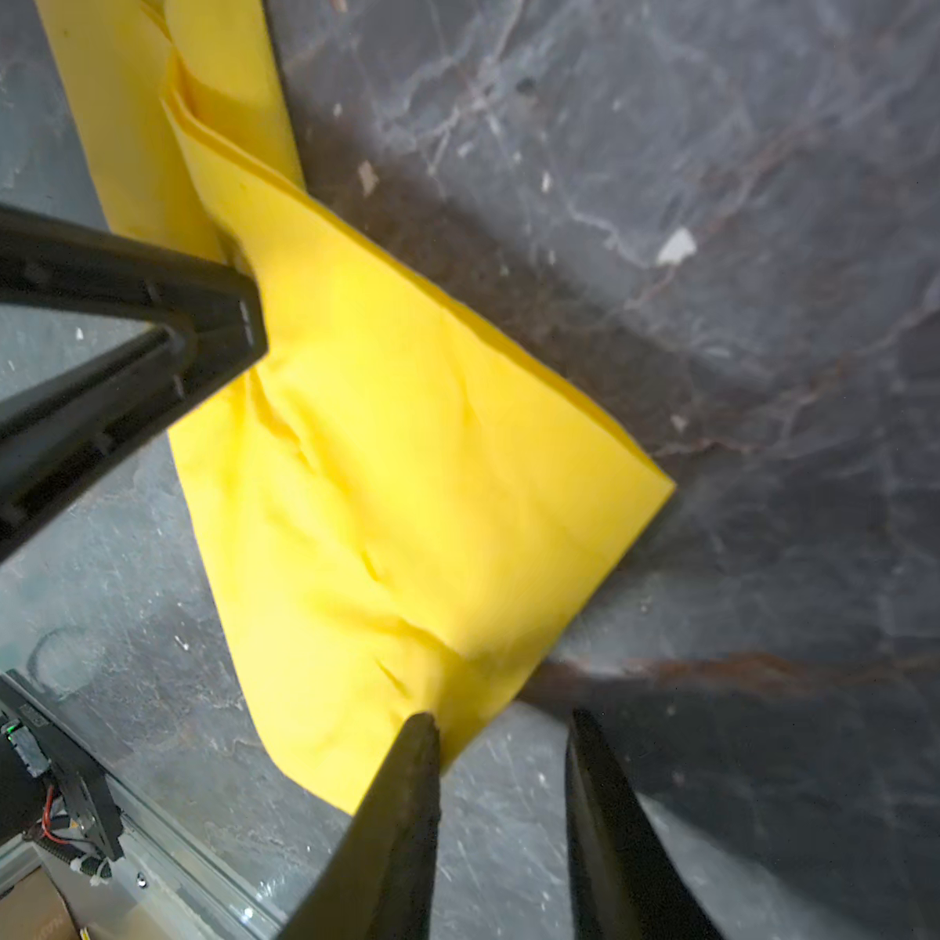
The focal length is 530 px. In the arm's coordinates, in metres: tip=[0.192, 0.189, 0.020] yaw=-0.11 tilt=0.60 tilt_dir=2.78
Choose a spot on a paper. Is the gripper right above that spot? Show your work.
Paper: pixel (418, 497)
Spot straight below the gripper: (526, 709)
Error right in the image ≈ -0.017 m
Error up in the image ≈ 0.041 m
Image right, in the arm's axes = (cos(yaw), sin(yaw)) = (cos(-0.11), sin(-0.11)) = (0.994, -0.110)
Image up, in the arm's axes = (-sin(yaw), cos(yaw)) = (0.110, 0.994)
Move = error right · image right + error up · image up = -0.017 · (0.994, -0.110) + 0.041 · (0.110, 0.994) = (-0.012, 0.043) m
Goal = tip + move = (0.192, 0.189) + (-0.012, 0.043) = (0.180, 0.232) m
Distance to move = √((-0.012)² + 0.043²) = 0.045 m
Lined up (within 0.02 m)? 0.045 ≥ 0.02, so no
